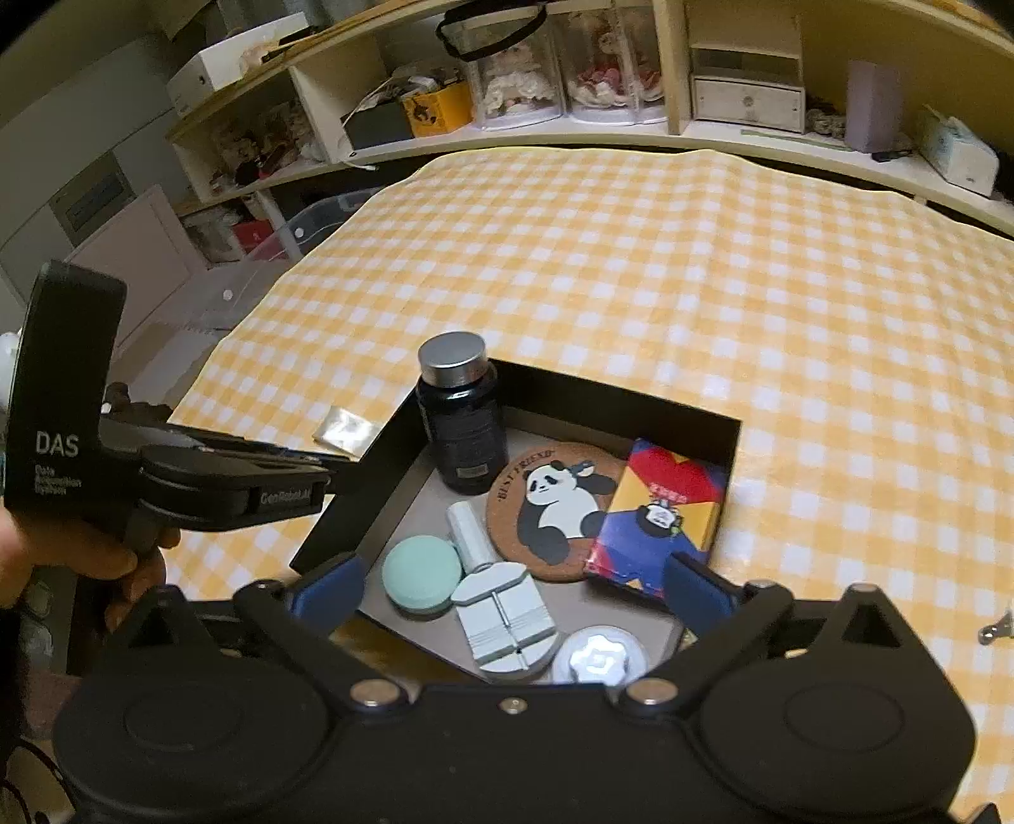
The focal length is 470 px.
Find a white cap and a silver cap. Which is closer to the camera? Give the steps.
White cap: pixel (599, 656), depth ≈ 21.0 cm
Silver cap: pixel (454, 360), depth ≈ 26.3 cm
Comparison: 21.0 < 26.3
Closer to the camera: white cap
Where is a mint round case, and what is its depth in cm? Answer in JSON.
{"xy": [421, 573], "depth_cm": 27.7}
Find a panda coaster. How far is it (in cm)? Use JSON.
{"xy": [558, 507], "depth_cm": 29.7}
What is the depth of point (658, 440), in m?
0.29
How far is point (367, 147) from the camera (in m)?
0.82
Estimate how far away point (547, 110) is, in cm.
66.1
